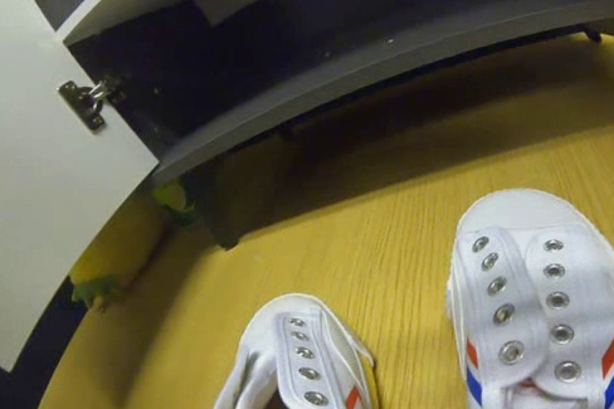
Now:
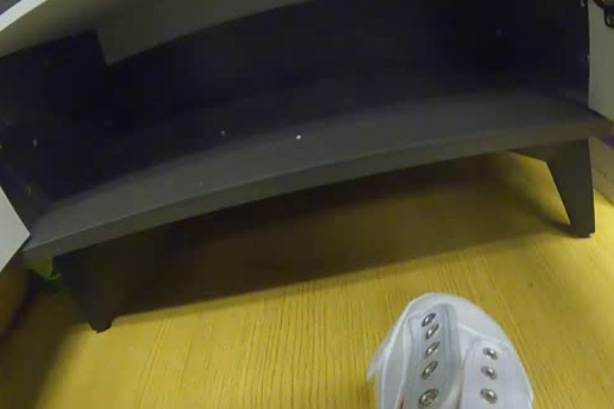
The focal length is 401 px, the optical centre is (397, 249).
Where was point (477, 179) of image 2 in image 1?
[584, 77]
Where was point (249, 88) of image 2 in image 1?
[350, 24]
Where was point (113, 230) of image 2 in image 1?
[227, 140]
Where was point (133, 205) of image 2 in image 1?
[244, 116]
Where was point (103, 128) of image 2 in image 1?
[217, 78]
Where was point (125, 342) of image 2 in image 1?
[249, 253]
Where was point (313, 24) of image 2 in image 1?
out of view
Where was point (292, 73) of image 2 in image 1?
[388, 4]
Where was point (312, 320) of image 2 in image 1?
[424, 209]
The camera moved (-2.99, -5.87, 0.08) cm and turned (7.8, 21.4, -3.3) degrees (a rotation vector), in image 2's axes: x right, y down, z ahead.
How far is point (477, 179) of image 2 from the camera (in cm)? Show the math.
Match in image 1: (584, 77)
Lens distortion: too large to triangulate
Depth by eye ≈ 44.3 cm
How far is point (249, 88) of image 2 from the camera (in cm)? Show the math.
Match in image 1: (350, 24)
Lens distortion: too large to triangulate
Depth by eye ≈ 46.6 cm
